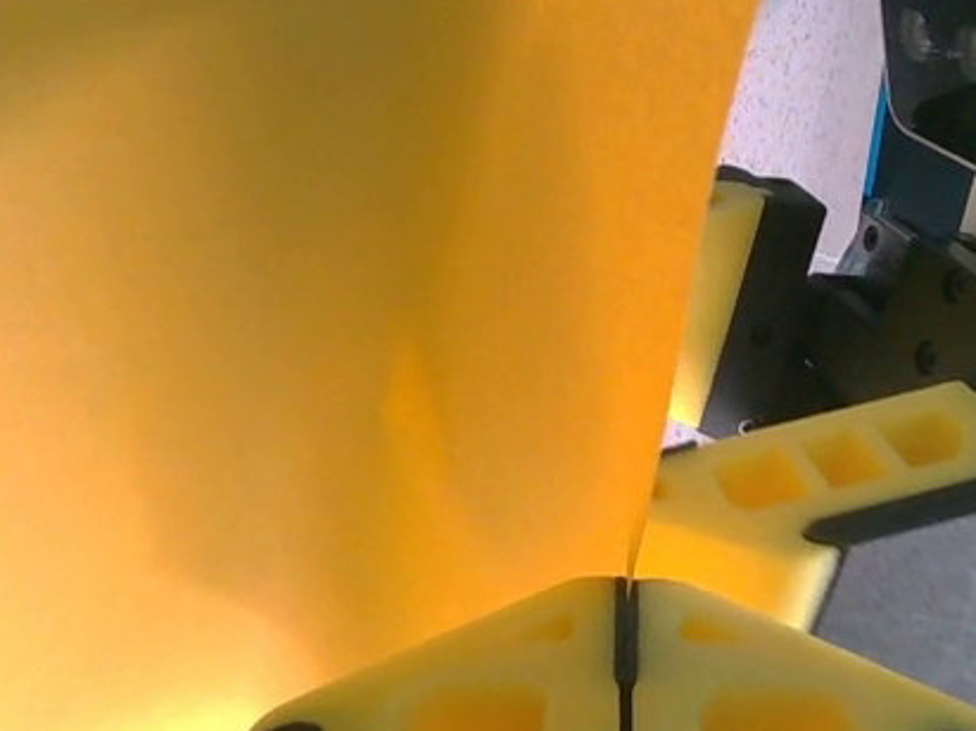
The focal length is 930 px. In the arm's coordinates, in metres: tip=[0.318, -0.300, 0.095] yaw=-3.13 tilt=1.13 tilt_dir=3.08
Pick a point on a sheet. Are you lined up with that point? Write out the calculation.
Sheet: pixel (283, 193)
Spot straight below the gripper: (93, 409)
Offset right in the picture ≈ 0.028 m
Offset up in the picture ≈ 0.023 m
Picture right, in the arm's axes = (cos(yaw), sin(yaw)) = (cos(-3.13), sin(-3.13)) = (-1.000, -0.012)
Picture up, in the arm's axes = (-sin(yaw), cos(yaw)) = (0.012, -1.000)
Move = offset right × picture right + offset up × picture up = 0.028 × (-1.000, -0.012) + 0.023 × (0.012, -1.000) = (-0.028, -0.023) m
New position = tip + move = (0.318, -0.300) + (-0.028, -0.023) = (0.290, -0.323) m
Distance to move = √((-0.028)² + (-0.023)²) = 0.036 m
Lined up (within 0.02 m)? 0.036 ≥ 0.02, so no
